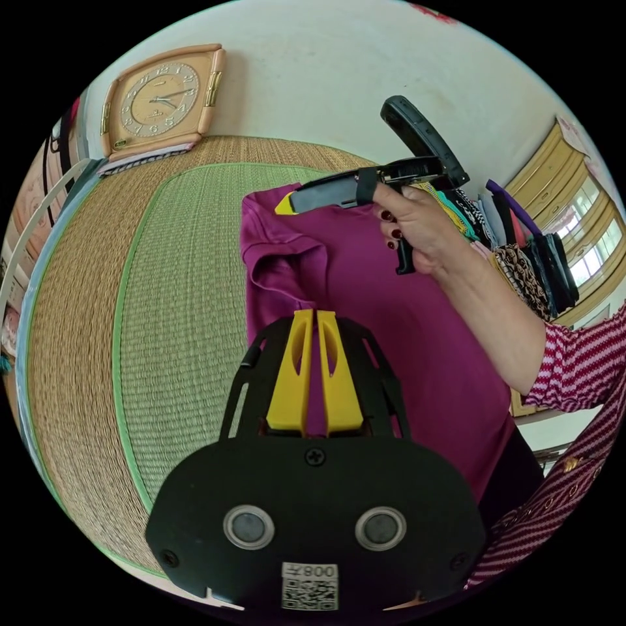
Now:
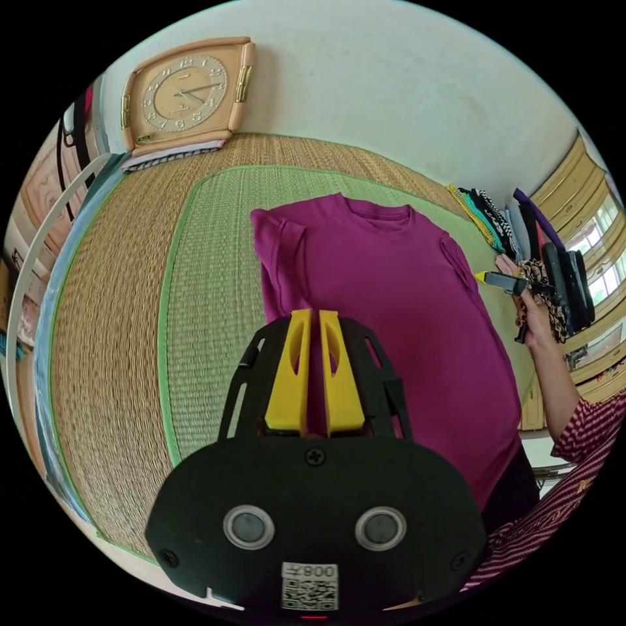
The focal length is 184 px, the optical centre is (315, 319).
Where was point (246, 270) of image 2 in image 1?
[199, 254]
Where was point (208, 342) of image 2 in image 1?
[158, 322]
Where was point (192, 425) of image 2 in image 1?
[140, 407]
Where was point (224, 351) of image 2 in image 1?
[172, 330]
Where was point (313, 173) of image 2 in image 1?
[276, 168]
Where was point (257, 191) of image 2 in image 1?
[219, 185]
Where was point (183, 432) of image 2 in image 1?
[132, 414]
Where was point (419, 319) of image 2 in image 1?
[383, 297]
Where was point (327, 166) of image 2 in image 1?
[291, 162]
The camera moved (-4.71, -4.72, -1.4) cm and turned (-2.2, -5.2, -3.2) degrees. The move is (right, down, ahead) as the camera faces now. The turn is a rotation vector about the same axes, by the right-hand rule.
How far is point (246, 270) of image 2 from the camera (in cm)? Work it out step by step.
Same point in image 1: (199, 254)
Lens distortion: too large to triangulate
Depth ≈ 28.1 cm
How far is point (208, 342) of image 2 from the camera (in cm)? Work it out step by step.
Same point in image 1: (158, 322)
Lens distortion: too large to triangulate
Depth ≈ 23.0 cm
